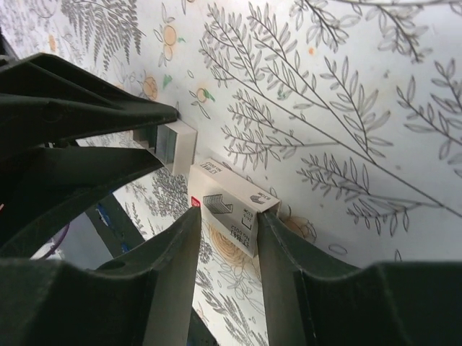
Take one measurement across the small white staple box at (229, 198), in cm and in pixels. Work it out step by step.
Real size ≈ 3.1 cm
Endpoints: (214, 225), (242, 178)
Size in the image = √((242 − 214)² + (225 − 178)²) = 55 px
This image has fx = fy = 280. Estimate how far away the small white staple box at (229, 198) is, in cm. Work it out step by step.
Depth = focal length × real size / size in the image = 280 × 3.1 / 55 = 15.8 cm
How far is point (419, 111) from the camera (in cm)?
8.9
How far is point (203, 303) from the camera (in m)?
0.233
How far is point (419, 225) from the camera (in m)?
0.098
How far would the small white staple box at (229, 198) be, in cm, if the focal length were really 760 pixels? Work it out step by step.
Depth = focal length × real size / size in the image = 760 × 3.1 / 55 = 42.8 cm
